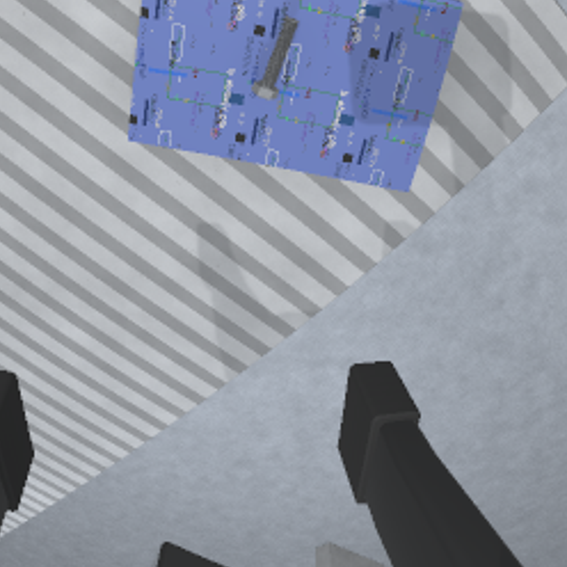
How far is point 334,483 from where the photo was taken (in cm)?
179.4

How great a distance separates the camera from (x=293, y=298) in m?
0.496

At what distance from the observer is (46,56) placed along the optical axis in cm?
36.5

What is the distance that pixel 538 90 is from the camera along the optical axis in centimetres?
38.5

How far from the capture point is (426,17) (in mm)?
336

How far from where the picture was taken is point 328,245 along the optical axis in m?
0.464

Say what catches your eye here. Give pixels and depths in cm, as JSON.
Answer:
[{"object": "bolt", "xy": [275, 60], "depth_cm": 34.3}, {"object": "book", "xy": [328, 74], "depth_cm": 36.0}]

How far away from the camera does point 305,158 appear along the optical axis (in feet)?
1.301

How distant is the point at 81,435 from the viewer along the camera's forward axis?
621 mm
